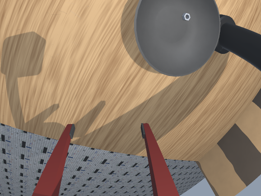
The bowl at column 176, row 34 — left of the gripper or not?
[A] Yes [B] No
[B] No
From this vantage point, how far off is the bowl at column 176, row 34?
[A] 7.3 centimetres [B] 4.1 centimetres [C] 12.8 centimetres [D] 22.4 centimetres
[D] 22.4 centimetres
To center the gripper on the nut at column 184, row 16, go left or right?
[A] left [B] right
[B] right
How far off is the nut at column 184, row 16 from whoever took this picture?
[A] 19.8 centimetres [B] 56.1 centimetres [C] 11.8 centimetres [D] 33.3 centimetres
[A] 19.8 centimetres
